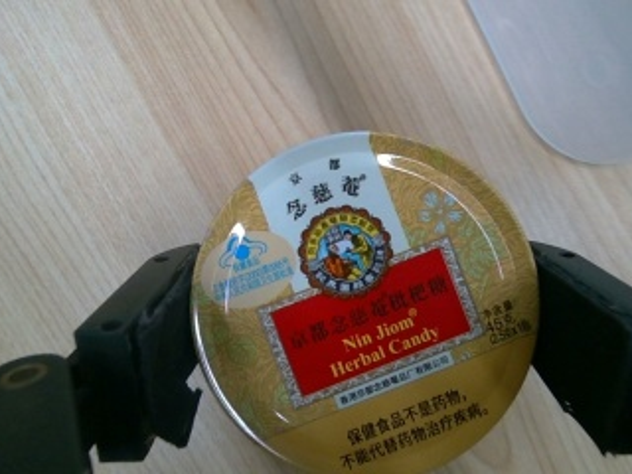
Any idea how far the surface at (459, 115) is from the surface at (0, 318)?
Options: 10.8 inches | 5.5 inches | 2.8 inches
5.5 inches
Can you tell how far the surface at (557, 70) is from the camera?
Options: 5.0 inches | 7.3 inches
5.0 inches
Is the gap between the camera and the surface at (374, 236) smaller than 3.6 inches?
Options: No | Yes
Yes
